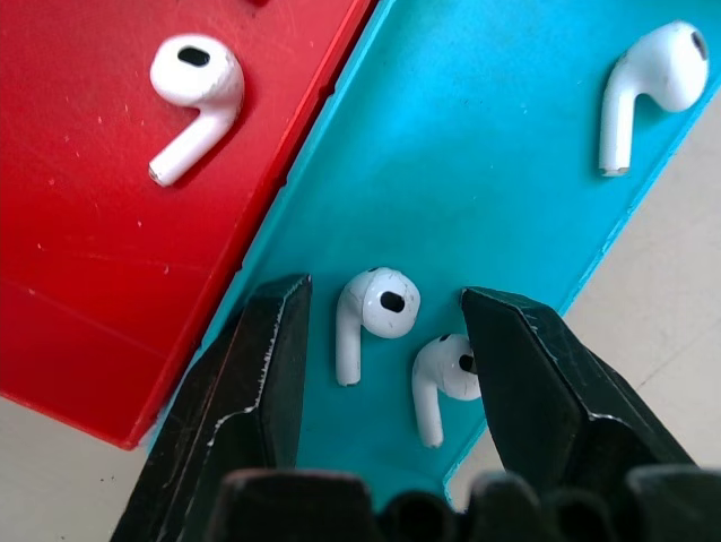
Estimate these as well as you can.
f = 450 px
Q1. Between the spot at pixel (148,80) and the blue tray near (496,169), what's the distance? No need to be exact.
A1. Roughly 8 cm in a straight line.

Q2. What distance is the spot at pixel (552,79) from the camera at? No need to be exact.
A2. Depth: 10 cm.

Q3. Need depth of the blue tray near (496,169) from the camera. No need to be exact.
A3. Maybe 10 cm.

Q4. Let me know whether the spot at pixel (503,119) is farther from the camera than 5.9 cm.
A4. Yes

Q5. distance camera the spot at pixel (557,44)
No need to be exact.
A5. Close to 10 cm.

Q6. I want to know how far the spot at pixel (148,80) is from the camera. No need to be exact.
A6. 9 cm.

Q7. what is distance of the spot at pixel (210,101) to the camera
No need to be exact.
A7. It's roughly 8 cm from the lens.

Q8. Estimate how far from the lens the spot at pixel (536,147) is. No need to be exact.
A8. About 10 cm.

